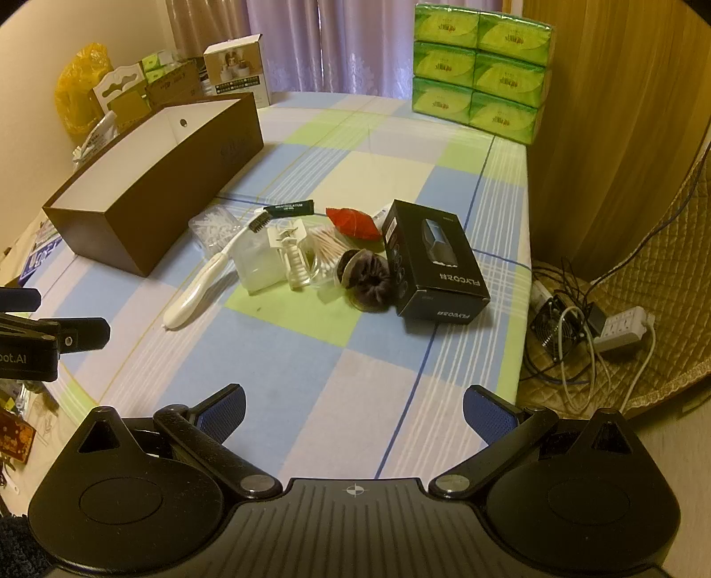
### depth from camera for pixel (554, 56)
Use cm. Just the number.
43.7

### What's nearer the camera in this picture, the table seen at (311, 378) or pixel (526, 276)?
table seen at (311, 378)

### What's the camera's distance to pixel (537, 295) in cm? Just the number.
64.6

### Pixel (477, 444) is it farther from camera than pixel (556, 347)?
No.

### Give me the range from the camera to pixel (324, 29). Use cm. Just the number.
116.7

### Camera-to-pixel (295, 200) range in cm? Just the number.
45.7

